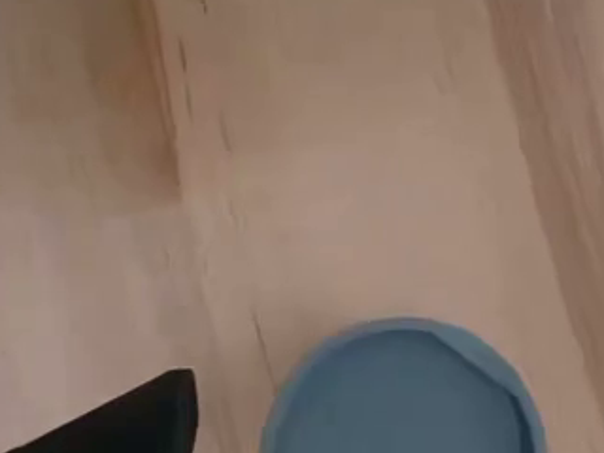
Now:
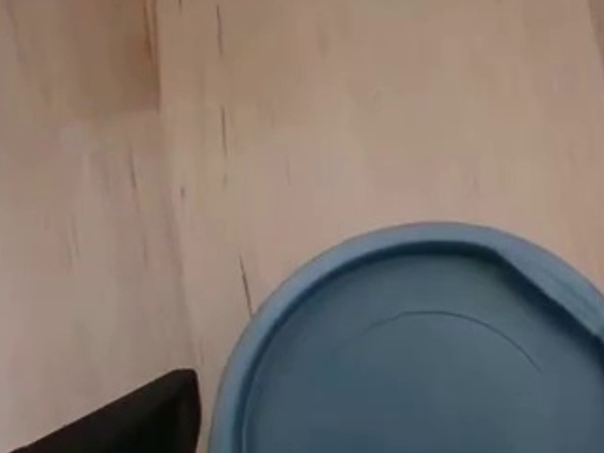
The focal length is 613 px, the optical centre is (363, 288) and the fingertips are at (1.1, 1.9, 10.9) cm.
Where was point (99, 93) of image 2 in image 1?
[132, 190]
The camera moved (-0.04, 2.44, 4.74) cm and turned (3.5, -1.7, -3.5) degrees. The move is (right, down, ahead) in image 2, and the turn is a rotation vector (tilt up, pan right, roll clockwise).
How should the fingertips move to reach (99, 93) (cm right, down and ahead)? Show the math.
In image 1: (132, 190)
Lens distortion: small
Without the rotation = (132, 190) rotated by (-3.5, 1.7, 3.5) degrees = (160, 216)
Disparity in y = 216 - 93 = 123 px
Pixels from centre = 216 - 288 = -72 px
Depth = (focal length * move down - pixels from centre * move ahead) / disparity = (613 * 2.44 - (-72) * 4.74) / 123 = (1495.72 - (-341.28)) / 123 = 1837 / 123 = 14.9 cm
Right of the camera = (x - centre x) * depth / focal length = (99 - 363) * 14.9 / 613 = -6.4 cm
Down from the camera = (y - centre y) * depth / focal length = (93 - 288) * 14.9 / 613 = -4.7 cm
From the fingertips = (right, down, depth) - fingertips = (-6.4, -4.7, 14.9) - (1.1, 1.9, 10.9) = (-7.5, -6.6, 4.0) cm
Between the fingers? no
